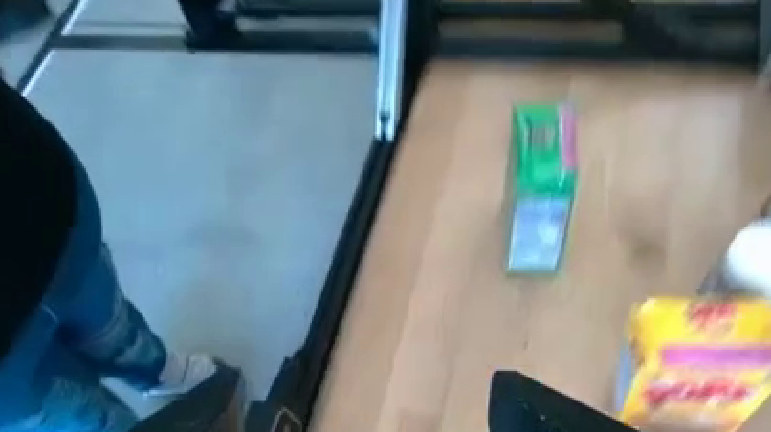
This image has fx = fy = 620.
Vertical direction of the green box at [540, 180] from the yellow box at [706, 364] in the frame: up
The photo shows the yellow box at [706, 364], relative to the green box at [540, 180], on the right.
